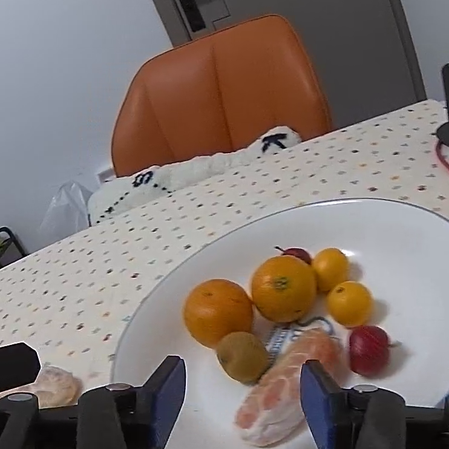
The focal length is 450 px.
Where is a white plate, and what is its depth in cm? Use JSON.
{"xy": [424, 273], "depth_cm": 24.1}
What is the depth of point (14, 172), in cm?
177.6
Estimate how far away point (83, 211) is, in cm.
165.7
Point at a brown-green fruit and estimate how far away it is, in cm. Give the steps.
Location: (242, 356)
Opposite edges: (226, 372), (258, 340)
Size in pixels = √((258 - 226)² + (372 - 340)²) = 45 px
True size ≈ 2.4 cm
Depth = focal length × true size / size in pixels = 450 × 2.4 / 45 = 24.0 cm
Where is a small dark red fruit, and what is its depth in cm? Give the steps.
Location: (367, 342)
Opposite edges: (348, 351), (390, 351)
Size in pixels = 390 - 348 = 42 px
True size ≈ 2.0 cm
Depth = focal length × true size / size in pixels = 450 × 2.0 / 42 = 21.4 cm
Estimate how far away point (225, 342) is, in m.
0.242
